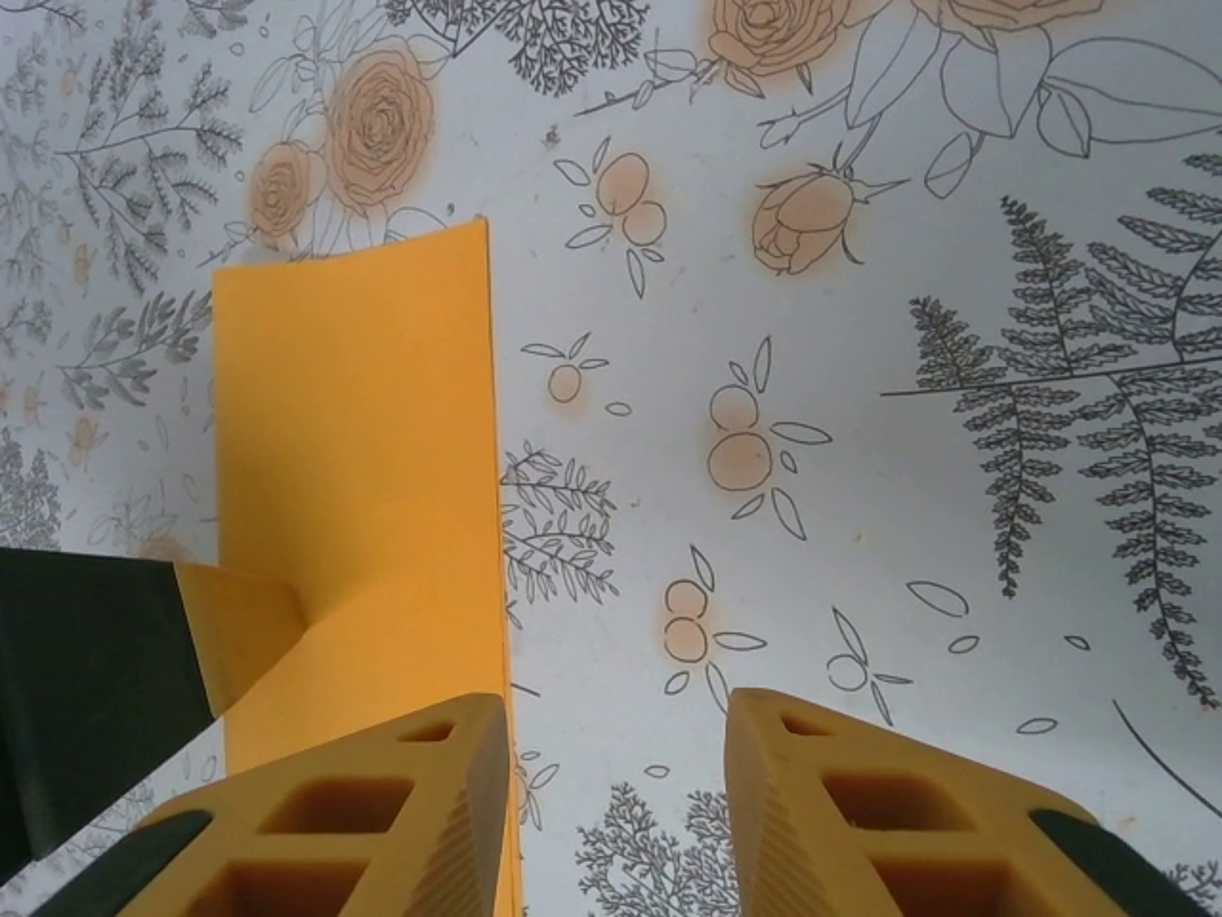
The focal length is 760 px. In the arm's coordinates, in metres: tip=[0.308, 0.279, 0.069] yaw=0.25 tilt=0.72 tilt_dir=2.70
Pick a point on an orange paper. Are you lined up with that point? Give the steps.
Orange paper: pixel (354, 358)
Going straight down, the gripper lands at: (780, 638)
Error right in the image ~ -0.115 m
Error up in the image ~ 0.058 m
Image right, in the arm's axes = (cos(yaw), sin(yaw)) = (cos(0.25), sin(0.25)) = (0.969, 0.247)
Image up, in the arm's axes = (-sin(yaw), cos(yaw)) = (-0.247, 0.969)
Move = error right * image right + error up * image up = -0.115 * (0.969, 0.247) + 0.058 * (-0.247, 0.969) = (-0.126, 0.028) m
Target = tip + move = (0.308, 0.279) + (-0.126, 0.028) = (0.182, 0.307) m
Length of the move = sqrt((-0.126)**2 + 0.028**2) = 0.129 m
Lined up (within 0.02 m)? 0.129 >= 0.02, so no
